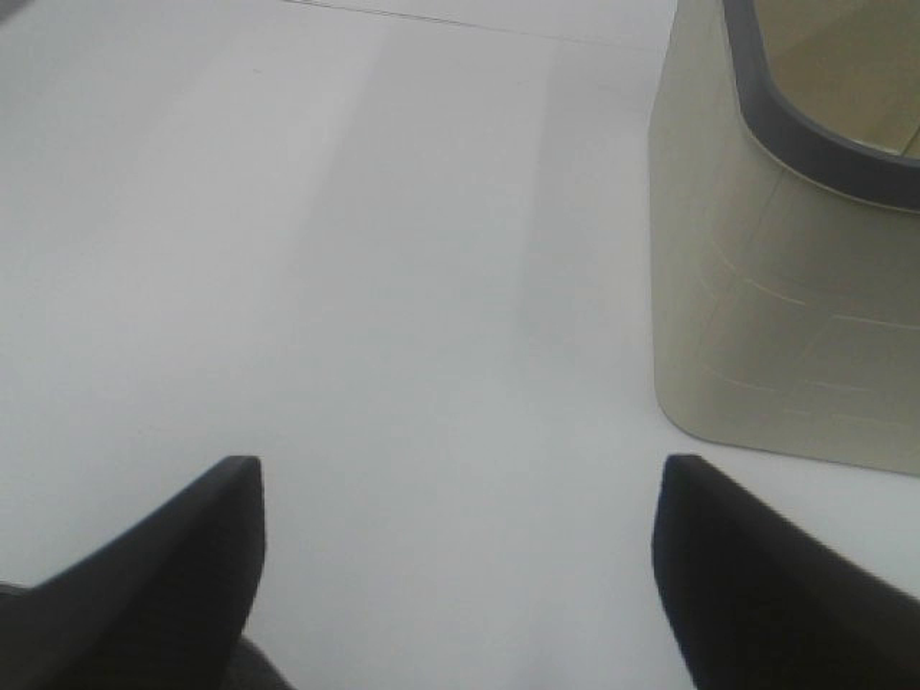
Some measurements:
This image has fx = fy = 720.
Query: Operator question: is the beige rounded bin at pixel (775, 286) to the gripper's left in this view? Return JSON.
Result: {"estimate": false}
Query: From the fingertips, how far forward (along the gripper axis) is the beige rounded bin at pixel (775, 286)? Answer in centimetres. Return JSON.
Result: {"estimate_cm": 18.3}
